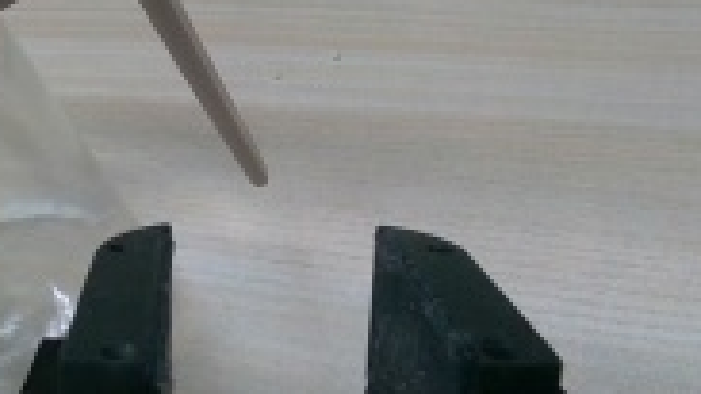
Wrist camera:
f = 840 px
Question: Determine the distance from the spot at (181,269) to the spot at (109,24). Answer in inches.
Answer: Best guess: 3.8 inches.

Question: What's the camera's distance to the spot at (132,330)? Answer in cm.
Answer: The camera is 7.7 centimetres from the spot at (132,330).

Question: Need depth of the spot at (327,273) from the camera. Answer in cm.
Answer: Looks like 18.1 centimetres.

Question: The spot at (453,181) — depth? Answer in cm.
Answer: I'd estimate 19.0 centimetres.

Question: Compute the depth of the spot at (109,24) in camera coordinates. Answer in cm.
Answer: About 24.8 centimetres from the camera.

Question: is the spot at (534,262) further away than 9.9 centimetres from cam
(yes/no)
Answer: Yes.

